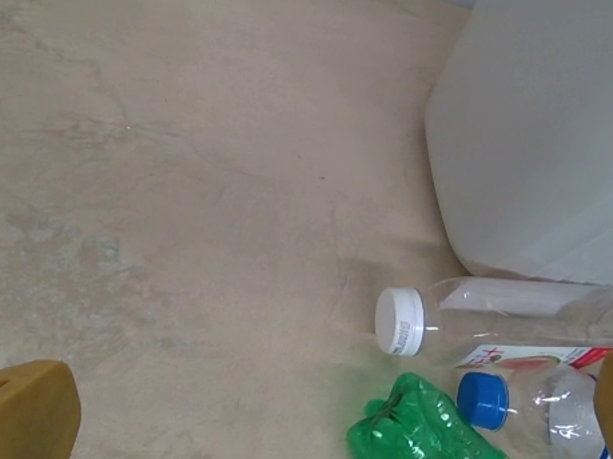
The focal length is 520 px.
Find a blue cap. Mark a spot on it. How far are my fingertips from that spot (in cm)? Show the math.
Where the fingertips would meet: at (331, 378), depth ~ 9.4 cm
Blue cap: at (482, 392), depth ~ 29.7 cm
Forward = object depth - fingertip depth = 29.7 - 9.4 = 20.3 cm
Right of the fingertips ~ 8.9 cm
Down from the fingertips ~ 8.3 cm
Total distance = sqrt(forward**2 + right**2 + down**2) = sqrt(20.3**2 + 8.9**2 + 8.3**2) = 23.7 cm
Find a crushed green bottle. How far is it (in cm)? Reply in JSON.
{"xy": [422, 458], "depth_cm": 27.0}
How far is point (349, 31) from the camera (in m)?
0.50
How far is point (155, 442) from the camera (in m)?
0.28
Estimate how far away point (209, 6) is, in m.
0.48
